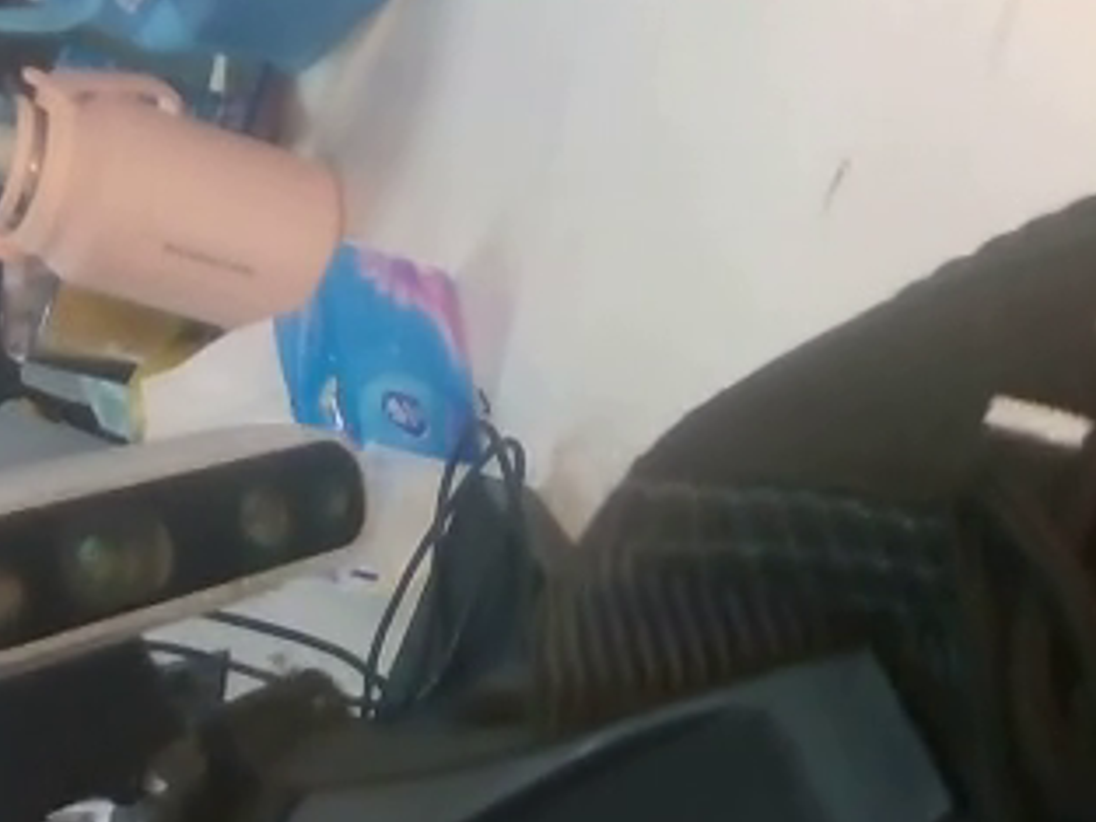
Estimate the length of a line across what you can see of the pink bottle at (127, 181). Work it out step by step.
Real size: about 11.9 cm
Edge pixels: (93, 287), (161, 81)
Size in the image = sqrt((161 - 93)^2 + (287 - 81)^2) = 217 px
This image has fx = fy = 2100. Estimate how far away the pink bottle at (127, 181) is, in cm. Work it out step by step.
Depth = focal length * real size / size in the image = 2100 * 11.9 / 217 = 115.2 cm
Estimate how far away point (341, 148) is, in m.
1.129
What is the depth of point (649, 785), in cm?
23.2
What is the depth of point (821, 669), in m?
0.223
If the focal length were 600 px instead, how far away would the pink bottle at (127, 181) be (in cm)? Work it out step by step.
Depth = focal length * real size / size in the image = 600 * 11.9 / 217 = 32.9 cm
